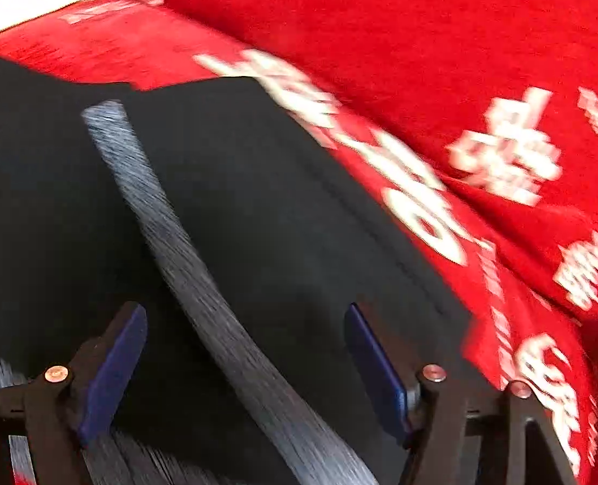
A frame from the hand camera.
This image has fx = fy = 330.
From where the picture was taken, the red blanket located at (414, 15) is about 12.1 inches away.
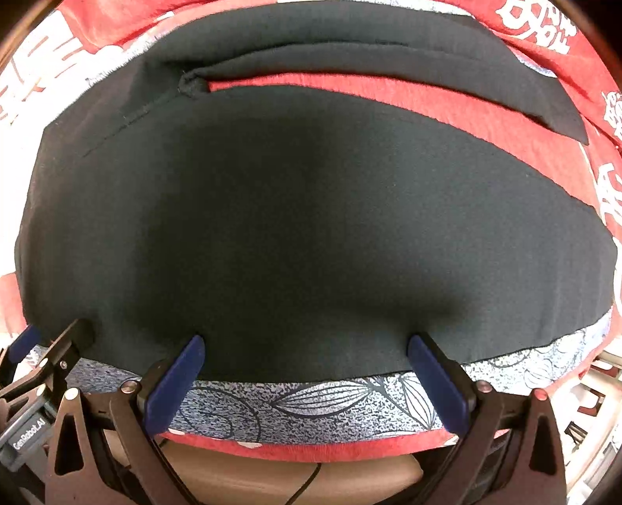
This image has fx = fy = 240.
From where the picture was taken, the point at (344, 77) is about 4.8 inches away.
